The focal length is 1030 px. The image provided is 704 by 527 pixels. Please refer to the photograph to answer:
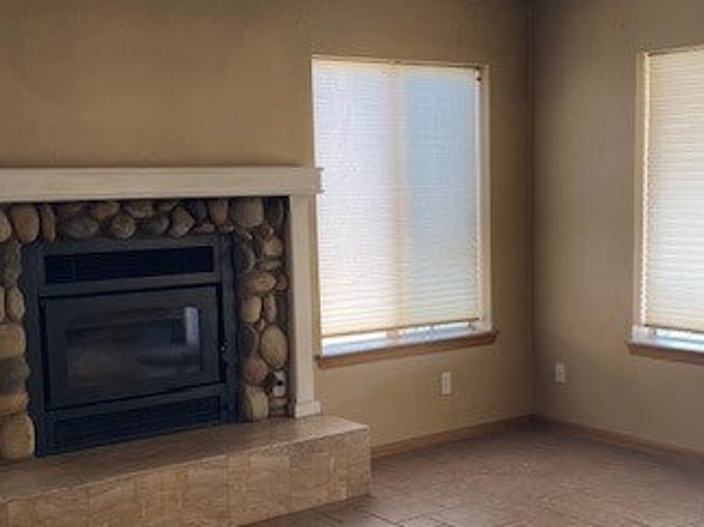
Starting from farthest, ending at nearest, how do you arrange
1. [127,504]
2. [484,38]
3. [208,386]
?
1. [484,38]
2. [208,386]
3. [127,504]

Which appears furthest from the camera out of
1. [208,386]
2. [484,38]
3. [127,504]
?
[484,38]

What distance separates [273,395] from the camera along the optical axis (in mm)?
5041

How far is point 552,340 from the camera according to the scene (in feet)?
19.8

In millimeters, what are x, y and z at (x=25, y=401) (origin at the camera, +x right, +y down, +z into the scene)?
(-1360, 577, 4283)

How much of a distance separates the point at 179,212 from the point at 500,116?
2.12m

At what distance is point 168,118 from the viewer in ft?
15.3

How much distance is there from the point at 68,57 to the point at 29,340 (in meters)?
1.20

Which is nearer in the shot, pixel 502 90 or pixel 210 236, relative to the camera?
pixel 210 236

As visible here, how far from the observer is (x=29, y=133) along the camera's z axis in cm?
431

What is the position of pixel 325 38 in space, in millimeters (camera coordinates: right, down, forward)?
(-129, -1120, 5177)

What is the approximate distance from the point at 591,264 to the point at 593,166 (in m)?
0.55

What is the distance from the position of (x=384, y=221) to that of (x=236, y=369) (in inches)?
46.2

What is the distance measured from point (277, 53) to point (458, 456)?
7.59 ft

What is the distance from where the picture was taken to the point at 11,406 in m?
4.24

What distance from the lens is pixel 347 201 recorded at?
5.35m

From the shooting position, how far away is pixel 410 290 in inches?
222

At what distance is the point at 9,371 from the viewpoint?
4.23 m

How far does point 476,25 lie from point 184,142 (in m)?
1.94

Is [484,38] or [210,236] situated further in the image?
[484,38]

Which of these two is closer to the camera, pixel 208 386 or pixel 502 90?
pixel 208 386

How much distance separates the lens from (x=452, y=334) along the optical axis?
5824 mm

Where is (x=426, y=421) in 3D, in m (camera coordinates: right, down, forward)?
(0.41, 0.88, 5.70)
